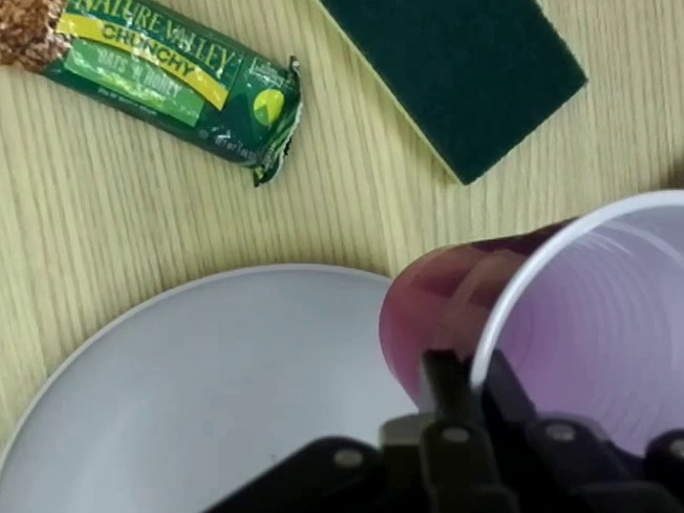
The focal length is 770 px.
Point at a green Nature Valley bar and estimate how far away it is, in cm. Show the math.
Location: (129, 56)
Edges: (104, 102), (150, 1)
Size in pixels = sqrt((150 - 104)^2 + (102 - 1)^2) = 111 px
Actual size: about 4.1 cm
Distance = focal length * actual size / size in pixels = 770 * 4.1 / 111 = 28.4 cm
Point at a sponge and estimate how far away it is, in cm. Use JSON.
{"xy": [450, 61], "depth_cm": 31.6}
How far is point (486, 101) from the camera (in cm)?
32.2
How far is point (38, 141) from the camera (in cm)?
31.5
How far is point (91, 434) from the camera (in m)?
0.333
